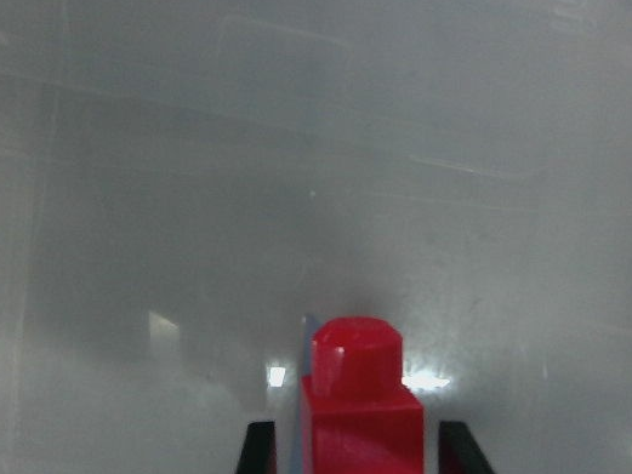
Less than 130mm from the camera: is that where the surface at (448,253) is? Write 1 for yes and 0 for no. 0
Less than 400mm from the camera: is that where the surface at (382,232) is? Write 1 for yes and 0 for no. 1
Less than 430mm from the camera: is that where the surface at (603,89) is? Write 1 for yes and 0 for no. 1
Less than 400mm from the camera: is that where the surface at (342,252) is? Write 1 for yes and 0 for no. 1
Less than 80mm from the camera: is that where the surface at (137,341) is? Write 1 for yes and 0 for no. 0
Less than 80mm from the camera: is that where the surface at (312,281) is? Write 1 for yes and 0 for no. 0
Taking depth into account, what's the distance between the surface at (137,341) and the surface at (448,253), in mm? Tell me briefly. Straight line: 107mm.
